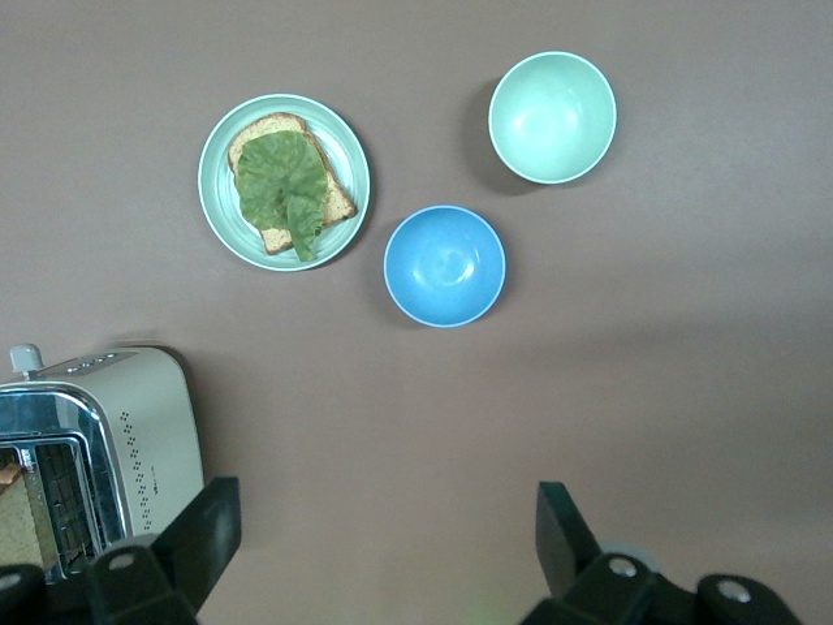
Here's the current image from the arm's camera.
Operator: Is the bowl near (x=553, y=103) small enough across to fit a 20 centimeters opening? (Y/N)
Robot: Y.
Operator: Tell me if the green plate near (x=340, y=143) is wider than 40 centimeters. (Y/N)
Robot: N.
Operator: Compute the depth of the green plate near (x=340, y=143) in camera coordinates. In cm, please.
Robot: The camera is 58.6 centimeters from the green plate near (x=340, y=143).
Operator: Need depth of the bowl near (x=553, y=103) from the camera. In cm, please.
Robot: The camera is 57.5 centimeters from the bowl near (x=553, y=103).
